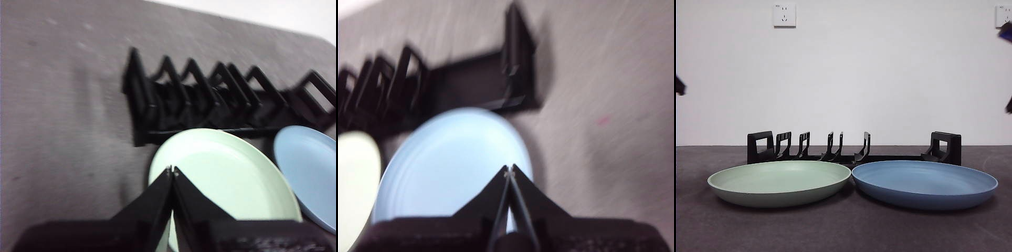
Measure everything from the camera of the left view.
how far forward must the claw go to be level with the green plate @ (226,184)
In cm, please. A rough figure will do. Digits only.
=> 17
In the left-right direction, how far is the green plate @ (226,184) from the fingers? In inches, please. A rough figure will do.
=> right: 3
